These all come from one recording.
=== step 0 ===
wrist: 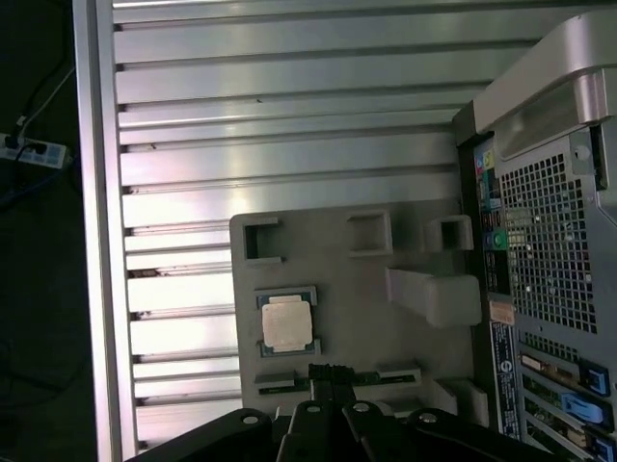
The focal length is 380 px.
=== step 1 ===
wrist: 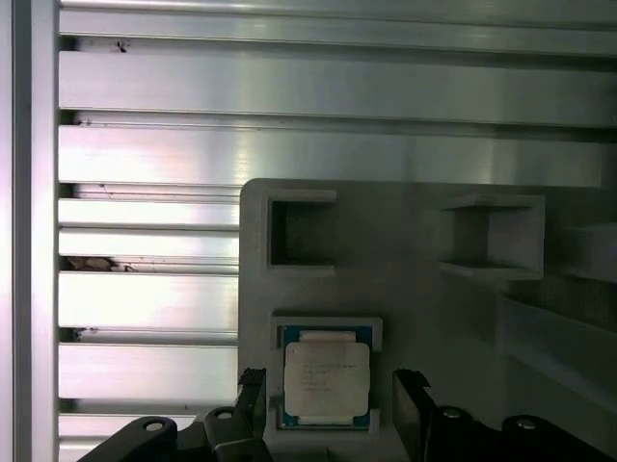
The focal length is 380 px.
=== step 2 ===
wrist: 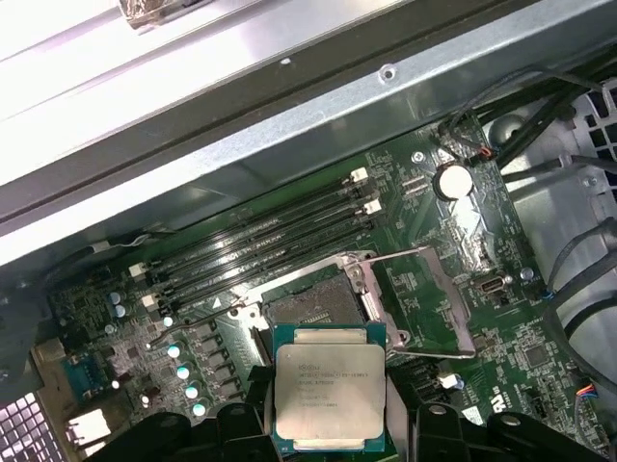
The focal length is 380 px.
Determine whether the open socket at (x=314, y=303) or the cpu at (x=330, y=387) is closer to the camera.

Looks like the cpu.

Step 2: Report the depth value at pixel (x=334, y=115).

About 96 millimeters from the camera.

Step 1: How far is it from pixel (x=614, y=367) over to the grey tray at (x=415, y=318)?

Looks like 89 millimeters.

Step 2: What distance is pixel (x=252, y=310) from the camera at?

Looks like 245 millimeters.

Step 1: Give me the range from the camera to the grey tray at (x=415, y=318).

207 millimeters from the camera.

